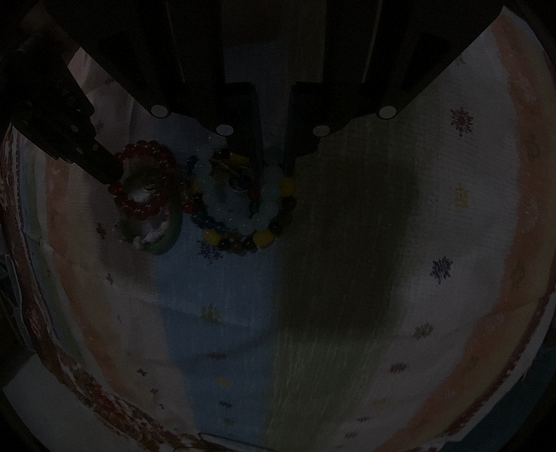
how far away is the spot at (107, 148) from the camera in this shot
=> 0.158 metres
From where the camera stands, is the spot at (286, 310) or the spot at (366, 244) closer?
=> the spot at (366, 244)
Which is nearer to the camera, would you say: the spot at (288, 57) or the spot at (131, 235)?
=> the spot at (288, 57)
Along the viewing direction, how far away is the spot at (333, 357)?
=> 0.160 metres
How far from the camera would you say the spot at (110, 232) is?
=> 0.176 metres
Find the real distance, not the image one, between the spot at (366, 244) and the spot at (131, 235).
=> 0.196 metres
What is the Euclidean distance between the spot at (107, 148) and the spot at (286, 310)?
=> 0.230 metres
